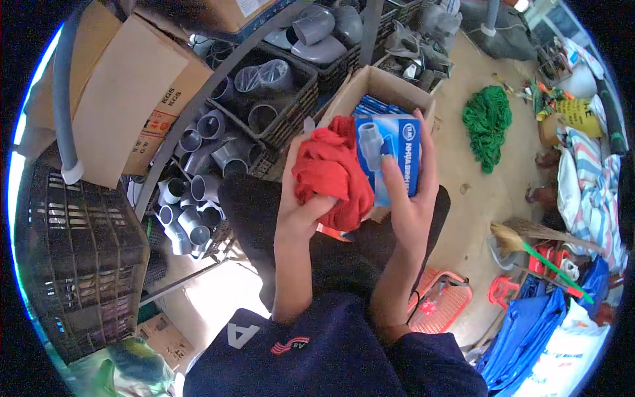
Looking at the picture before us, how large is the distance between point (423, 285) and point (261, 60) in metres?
1.241

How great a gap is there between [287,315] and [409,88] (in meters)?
0.710

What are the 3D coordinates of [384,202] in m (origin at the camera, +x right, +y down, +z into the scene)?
(0.068, 0.001, 0.218)

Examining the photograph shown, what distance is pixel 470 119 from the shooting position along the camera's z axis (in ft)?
3.060

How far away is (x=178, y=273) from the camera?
116.5cm

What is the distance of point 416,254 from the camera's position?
0.766ft

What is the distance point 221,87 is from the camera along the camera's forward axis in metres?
0.708

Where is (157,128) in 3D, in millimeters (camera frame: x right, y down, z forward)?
(-262, -116, 228)

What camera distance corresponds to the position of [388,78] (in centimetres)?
55.3

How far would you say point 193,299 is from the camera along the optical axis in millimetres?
1133

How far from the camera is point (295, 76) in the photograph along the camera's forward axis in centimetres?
69.4

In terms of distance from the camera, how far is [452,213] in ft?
3.405

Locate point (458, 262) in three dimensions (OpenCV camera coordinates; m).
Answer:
(0.833, 0.371, 1.013)

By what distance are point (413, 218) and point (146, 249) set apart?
157.7 cm

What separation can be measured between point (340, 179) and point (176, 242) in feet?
2.799

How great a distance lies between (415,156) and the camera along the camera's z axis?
0.637 ft
